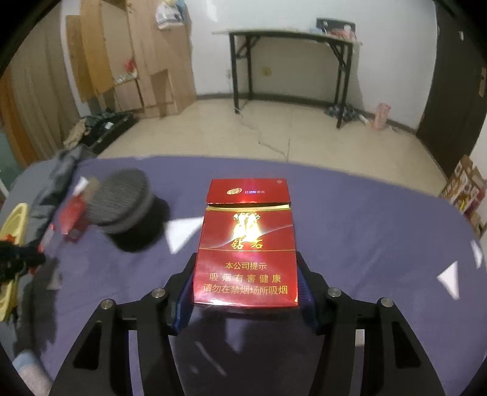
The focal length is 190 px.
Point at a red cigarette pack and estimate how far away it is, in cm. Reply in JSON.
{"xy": [246, 259], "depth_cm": 10.1}
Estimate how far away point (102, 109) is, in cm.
128.0
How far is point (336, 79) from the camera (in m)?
1.14
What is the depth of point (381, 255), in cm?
17.5
